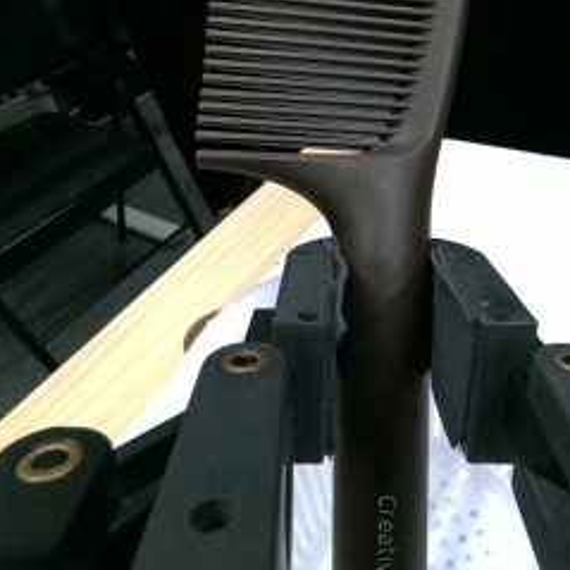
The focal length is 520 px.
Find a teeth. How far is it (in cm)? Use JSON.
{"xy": [313, 58], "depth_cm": 9.9}
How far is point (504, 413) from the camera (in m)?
0.083
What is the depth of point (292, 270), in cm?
9.5
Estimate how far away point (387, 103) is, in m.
0.101
